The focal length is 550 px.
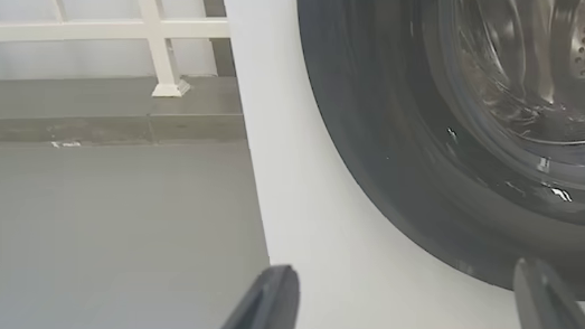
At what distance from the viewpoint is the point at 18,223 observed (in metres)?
1.103

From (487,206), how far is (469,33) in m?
0.139

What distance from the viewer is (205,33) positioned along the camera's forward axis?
3.801 feet

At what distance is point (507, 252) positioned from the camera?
1.424 ft

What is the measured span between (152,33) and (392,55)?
0.858 metres

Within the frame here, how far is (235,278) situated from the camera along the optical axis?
0.872 metres

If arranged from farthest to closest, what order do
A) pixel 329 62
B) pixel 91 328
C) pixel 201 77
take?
pixel 201 77
pixel 91 328
pixel 329 62

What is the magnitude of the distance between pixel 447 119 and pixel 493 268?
0.438 feet

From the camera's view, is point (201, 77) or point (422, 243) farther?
point (201, 77)

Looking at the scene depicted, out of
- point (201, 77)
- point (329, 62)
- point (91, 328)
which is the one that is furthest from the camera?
point (201, 77)

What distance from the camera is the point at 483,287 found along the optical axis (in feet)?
1.633

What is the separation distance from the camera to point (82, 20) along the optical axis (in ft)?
3.912

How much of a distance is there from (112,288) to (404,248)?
0.556m

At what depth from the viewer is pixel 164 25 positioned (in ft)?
3.747

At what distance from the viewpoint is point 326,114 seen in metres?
0.404

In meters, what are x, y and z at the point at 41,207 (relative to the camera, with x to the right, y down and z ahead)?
(-0.453, 0.081, 1.139)

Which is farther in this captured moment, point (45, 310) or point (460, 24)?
point (45, 310)

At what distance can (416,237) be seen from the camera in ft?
1.446

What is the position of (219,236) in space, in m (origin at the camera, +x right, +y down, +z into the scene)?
(-0.118, 0.122, 0.981)

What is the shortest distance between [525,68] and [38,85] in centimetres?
121.4

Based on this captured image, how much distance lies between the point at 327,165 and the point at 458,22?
15.2cm

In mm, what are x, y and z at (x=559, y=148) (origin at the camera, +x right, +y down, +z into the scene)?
(235, -15, 457)
